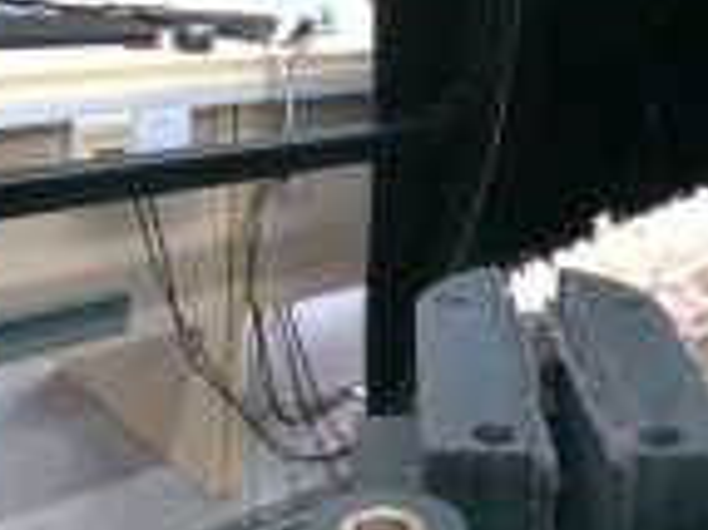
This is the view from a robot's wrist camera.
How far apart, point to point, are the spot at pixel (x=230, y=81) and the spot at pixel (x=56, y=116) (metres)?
Approximately 0.26 meters
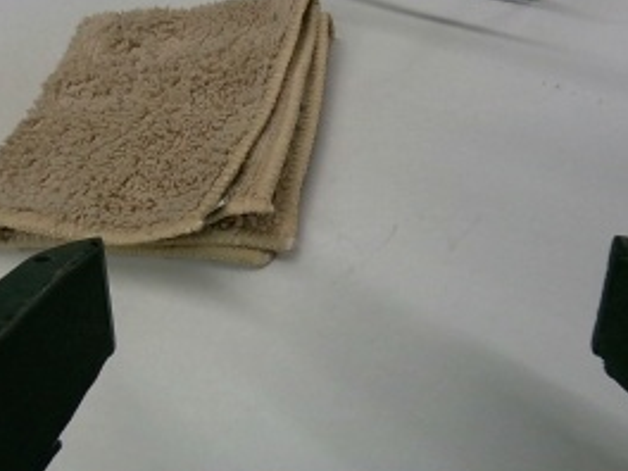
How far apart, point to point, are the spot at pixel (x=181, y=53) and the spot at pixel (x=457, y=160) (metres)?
Approximately 0.13 meters
